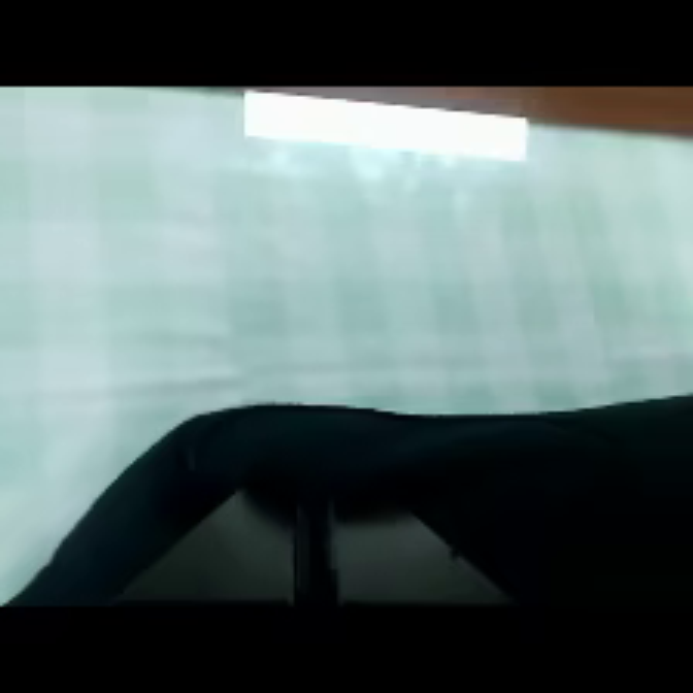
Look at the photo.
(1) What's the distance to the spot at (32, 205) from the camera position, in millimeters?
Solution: It's about 441 millimeters away.
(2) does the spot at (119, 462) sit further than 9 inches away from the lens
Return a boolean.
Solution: True
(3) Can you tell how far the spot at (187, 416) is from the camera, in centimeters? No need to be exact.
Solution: Looks like 44 centimeters.
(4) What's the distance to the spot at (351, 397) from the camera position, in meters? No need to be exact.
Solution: Approximately 0.49 meters.
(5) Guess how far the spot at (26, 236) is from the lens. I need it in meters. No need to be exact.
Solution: It's roughly 0.43 meters from the lens.
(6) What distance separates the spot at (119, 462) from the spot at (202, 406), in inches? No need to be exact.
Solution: Just about 2 inches.
